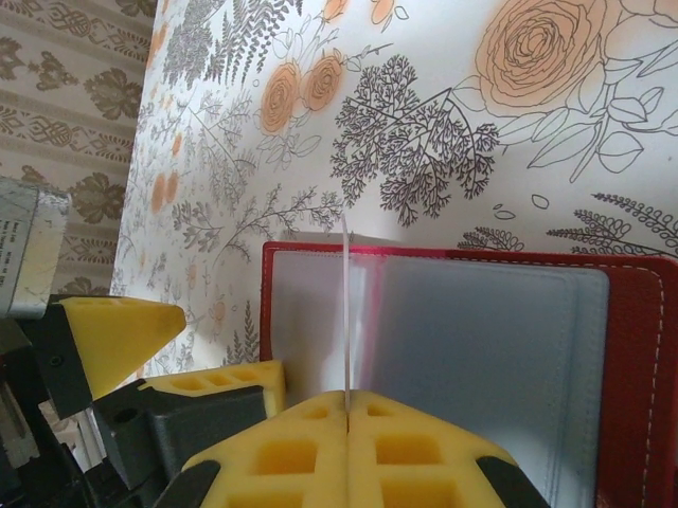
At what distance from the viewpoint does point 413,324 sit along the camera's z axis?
119 mm

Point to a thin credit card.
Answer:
(346, 307)

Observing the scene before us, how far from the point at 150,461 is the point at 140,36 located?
2.000ft

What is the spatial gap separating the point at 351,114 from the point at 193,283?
178 millimetres

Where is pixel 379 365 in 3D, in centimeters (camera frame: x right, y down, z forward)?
(1.2, 3.5, 13.0)

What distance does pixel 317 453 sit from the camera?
69 mm

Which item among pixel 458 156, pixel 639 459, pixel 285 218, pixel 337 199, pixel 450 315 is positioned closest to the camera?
pixel 639 459

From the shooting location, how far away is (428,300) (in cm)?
11.5

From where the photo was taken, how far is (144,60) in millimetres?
567

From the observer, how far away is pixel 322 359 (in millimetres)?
153

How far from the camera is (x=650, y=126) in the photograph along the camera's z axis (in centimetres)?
9.2

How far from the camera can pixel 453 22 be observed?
0.14m

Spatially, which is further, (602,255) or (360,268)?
(360,268)

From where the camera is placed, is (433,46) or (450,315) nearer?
(450,315)

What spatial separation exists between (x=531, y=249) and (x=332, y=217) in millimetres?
89

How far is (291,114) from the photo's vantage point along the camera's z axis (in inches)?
8.47

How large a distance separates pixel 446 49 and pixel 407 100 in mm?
21

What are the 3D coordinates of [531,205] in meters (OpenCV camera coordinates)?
(0.051, -0.013, 0.111)
